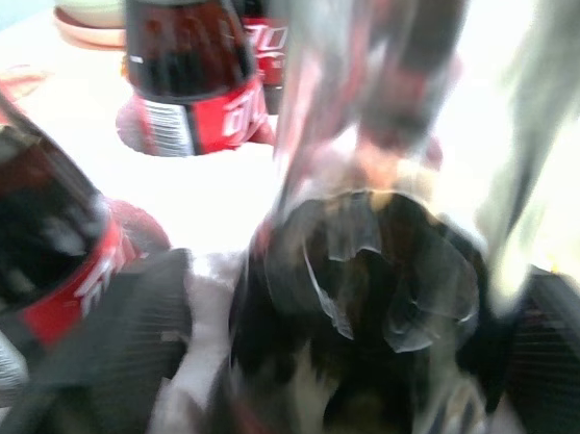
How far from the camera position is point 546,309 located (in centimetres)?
6.8

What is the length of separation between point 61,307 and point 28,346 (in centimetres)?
1.1

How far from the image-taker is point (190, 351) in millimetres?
91

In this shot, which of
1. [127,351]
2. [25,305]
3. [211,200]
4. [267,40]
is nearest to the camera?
[127,351]

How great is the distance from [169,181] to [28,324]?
66 millimetres

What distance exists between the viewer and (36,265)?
0.085 metres

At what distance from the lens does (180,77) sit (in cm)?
14.2

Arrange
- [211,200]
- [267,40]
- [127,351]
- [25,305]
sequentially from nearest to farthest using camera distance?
[127,351], [25,305], [211,200], [267,40]

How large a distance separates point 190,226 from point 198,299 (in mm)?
29

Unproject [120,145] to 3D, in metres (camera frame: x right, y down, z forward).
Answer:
(-0.064, -0.027, 0.155)

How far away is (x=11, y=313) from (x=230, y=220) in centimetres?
6.1

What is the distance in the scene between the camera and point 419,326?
0.201 feet

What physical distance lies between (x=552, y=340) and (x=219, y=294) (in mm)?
72

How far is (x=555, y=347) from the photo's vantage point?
65 mm

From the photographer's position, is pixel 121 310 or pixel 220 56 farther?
pixel 220 56

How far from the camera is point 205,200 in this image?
0.134m

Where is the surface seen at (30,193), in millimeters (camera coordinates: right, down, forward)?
(-54, -5, 85)

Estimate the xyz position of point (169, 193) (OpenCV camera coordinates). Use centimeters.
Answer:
(-4.0, -0.8, 13.7)

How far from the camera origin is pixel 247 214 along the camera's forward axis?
127 mm

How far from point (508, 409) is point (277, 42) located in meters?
0.184

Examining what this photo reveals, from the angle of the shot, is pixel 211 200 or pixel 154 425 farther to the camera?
pixel 211 200

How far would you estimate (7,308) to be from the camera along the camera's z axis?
0.084 meters
